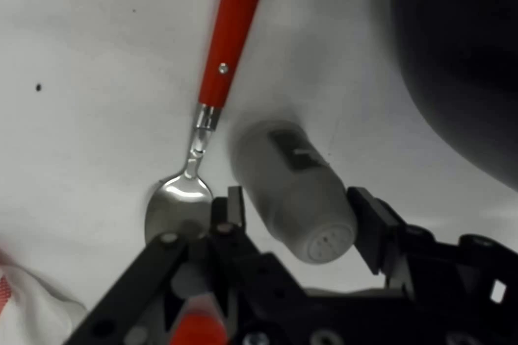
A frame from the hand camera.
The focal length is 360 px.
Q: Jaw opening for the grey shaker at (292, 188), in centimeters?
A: approximately 3.9 cm
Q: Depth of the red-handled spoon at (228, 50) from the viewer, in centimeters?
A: approximately 16.3 cm
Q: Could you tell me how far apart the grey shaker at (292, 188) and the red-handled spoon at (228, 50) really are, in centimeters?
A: approximately 6.9 cm
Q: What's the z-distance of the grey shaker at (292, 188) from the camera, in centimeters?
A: approximately 15.2 cm
